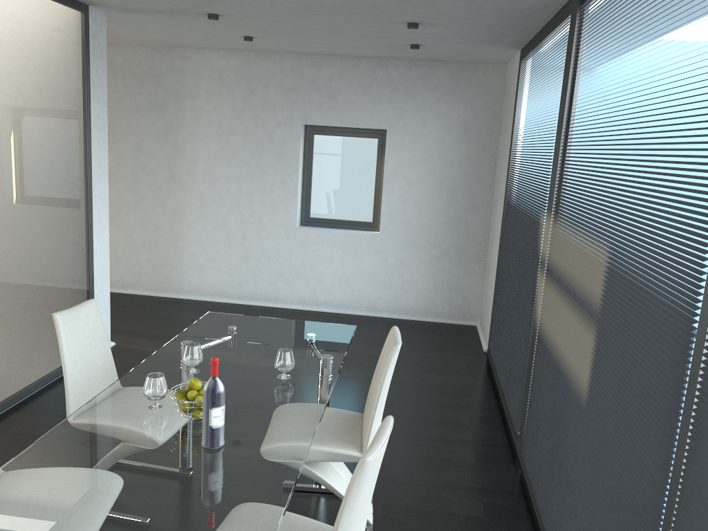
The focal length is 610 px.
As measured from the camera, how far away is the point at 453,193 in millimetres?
6381

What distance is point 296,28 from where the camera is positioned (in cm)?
487

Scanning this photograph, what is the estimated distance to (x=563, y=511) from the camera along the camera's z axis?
2.67m

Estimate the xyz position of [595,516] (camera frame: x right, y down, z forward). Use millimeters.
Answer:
(879, 911, 2230)

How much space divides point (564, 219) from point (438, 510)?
5.35 feet

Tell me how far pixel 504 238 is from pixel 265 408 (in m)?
3.25

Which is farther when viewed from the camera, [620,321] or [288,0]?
[288,0]

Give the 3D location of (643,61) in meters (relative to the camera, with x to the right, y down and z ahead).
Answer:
(1.05, -0.74, 2.23)

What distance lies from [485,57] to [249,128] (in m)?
2.51

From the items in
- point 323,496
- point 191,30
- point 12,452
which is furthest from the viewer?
point 191,30

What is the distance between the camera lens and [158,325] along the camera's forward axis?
588 centimetres

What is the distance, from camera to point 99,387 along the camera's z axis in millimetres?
3067

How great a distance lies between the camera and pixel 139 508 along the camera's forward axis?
1.80m

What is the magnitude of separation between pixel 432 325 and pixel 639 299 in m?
4.52

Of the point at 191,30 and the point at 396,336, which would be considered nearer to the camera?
the point at 396,336

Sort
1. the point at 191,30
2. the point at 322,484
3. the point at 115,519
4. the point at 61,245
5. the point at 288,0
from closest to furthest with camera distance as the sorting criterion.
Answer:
the point at 115,519 < the point at 322,484 < the point at 288,0 < the point at 61,245 < the point at 191,30

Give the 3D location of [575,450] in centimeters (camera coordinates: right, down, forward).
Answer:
(93, 77, 256)

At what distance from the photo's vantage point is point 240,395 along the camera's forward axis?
8.62 feet

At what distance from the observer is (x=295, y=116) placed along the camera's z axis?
21.1 feet

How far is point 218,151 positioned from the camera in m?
6.58

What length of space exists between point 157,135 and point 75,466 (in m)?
5.21

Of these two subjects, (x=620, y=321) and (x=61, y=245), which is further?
(x=61, y=245)

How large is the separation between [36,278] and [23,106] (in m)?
1.13
